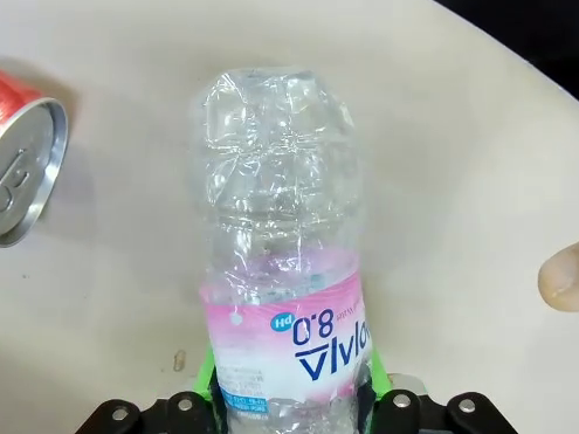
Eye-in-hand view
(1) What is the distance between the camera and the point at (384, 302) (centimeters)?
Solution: About 16.1 cm
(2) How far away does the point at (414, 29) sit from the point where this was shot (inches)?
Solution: About 5.6 in
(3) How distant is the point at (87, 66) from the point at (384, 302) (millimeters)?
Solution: About 144 mm
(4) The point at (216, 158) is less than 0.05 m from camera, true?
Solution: No
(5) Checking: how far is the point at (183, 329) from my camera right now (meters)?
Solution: About 0.156 m
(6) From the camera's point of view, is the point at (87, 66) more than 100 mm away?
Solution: Yes
